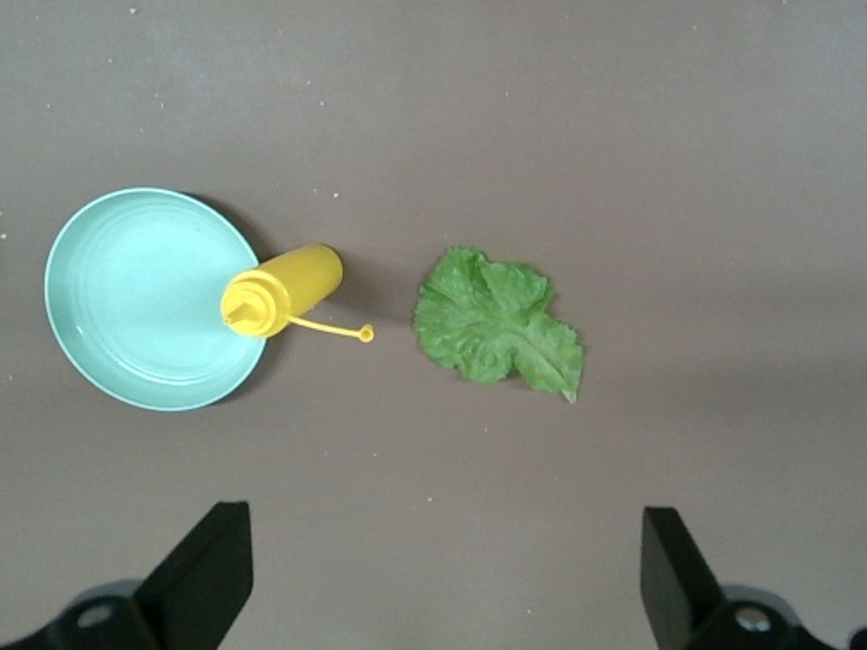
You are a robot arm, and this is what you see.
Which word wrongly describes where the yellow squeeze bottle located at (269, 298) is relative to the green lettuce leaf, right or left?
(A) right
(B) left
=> (A) right
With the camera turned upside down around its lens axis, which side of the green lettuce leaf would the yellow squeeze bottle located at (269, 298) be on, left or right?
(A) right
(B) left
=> (A) right
